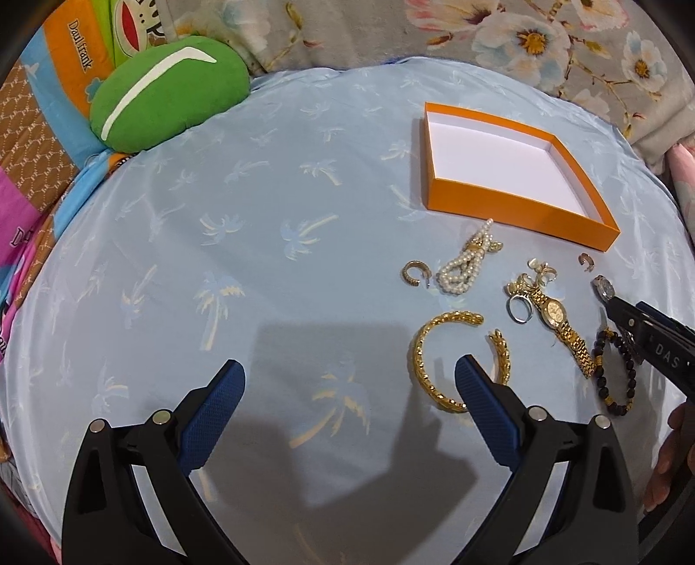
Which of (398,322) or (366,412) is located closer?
(366,412)

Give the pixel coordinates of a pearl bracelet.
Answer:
(464,267)

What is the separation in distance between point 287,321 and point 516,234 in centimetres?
19.1

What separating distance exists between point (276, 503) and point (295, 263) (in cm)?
14.9

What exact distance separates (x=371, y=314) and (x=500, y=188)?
0.193 meters

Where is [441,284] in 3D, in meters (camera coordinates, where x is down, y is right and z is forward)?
(0.001, 0.060, 0.162)

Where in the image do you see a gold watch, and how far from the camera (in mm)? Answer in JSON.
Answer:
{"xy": [560, 324], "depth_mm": 137}

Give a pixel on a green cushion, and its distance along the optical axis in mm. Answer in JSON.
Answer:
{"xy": [170, 91], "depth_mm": 315}

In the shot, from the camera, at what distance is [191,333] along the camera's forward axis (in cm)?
15.1

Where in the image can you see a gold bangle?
(428, 370)

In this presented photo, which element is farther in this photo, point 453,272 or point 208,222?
point 208,222

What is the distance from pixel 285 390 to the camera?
5.18 inches

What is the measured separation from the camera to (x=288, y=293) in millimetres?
166

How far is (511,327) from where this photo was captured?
0.475 feet

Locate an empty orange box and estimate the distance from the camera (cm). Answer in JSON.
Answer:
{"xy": [513, 204], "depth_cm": 17.7}

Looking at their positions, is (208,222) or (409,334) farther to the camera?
(208,222)

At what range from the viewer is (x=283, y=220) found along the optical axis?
0.205 m

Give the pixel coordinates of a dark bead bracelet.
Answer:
(623,373)

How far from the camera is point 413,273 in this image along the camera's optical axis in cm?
17.1

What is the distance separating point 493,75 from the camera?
0.348 meters

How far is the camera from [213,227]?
0.675ft

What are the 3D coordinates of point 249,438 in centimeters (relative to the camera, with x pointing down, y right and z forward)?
(8.2, -5.1, 11.6)

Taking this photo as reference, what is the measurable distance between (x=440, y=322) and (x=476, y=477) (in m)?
0.093
